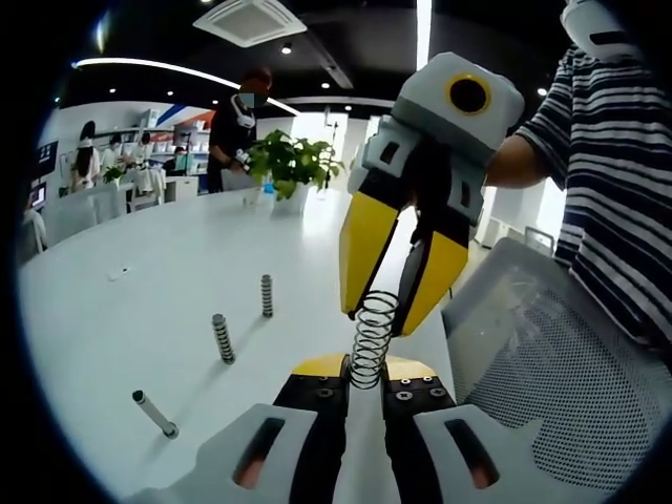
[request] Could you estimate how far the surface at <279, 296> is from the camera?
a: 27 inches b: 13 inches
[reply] b
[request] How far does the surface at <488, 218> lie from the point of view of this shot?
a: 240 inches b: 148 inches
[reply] b
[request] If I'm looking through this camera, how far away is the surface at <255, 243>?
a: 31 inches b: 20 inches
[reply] b
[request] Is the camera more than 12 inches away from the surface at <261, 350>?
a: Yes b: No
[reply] b
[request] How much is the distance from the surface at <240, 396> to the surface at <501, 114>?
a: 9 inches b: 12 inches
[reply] b
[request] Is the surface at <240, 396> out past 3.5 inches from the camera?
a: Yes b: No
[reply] a
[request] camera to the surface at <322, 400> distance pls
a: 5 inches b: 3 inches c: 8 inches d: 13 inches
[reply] b
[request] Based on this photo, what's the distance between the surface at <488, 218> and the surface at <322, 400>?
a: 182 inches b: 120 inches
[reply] a
